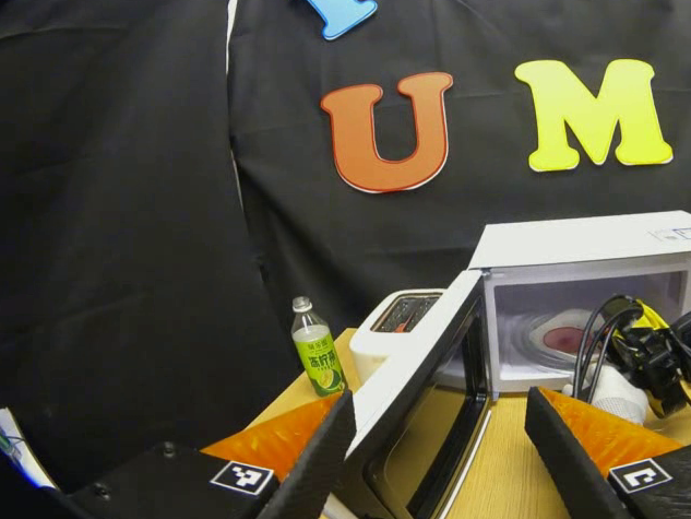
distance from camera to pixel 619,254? About 29.7 centimetres
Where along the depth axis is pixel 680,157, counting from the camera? About 45.4 centimetres
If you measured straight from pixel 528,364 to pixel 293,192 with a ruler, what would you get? About 63.3 centimetres
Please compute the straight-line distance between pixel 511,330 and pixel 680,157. About 58.0 centimetres
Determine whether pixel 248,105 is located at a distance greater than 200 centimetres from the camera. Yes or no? No
